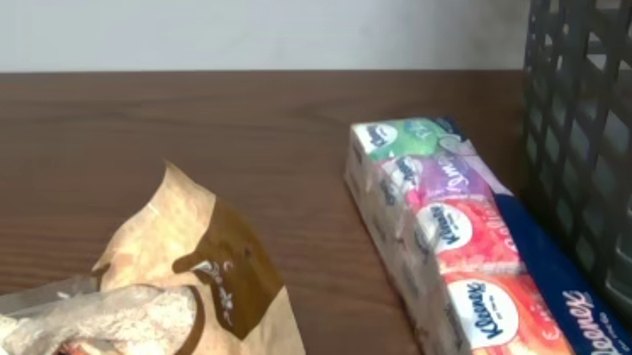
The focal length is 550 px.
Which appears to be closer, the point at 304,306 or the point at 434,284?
the point at 434,284

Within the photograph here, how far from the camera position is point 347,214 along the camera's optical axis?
0.404 m

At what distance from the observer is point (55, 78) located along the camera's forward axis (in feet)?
1.985

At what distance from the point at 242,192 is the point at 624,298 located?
0.256 metres

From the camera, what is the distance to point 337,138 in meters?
0.493

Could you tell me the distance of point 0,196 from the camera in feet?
1.362

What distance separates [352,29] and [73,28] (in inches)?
11.93

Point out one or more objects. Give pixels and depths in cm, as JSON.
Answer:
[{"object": "crumpled packet", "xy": [174, 315], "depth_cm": 26.6}]

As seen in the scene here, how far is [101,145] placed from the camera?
1.585 ft

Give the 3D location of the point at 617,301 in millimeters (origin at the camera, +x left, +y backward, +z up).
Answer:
(-143, -278, -60)

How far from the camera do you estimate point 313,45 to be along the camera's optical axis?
0.601 m

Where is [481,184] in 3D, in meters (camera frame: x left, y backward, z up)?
(-0.092, -0.325, -0.004)

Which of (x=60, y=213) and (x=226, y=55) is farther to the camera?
(x=226, y=55)

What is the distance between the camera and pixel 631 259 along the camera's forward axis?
0.266 m

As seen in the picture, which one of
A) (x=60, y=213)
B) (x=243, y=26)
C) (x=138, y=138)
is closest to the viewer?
(x=60, y=213)

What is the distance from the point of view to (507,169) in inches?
17.86

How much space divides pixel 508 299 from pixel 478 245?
35 millimetres

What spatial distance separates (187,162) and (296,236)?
5.31 inches
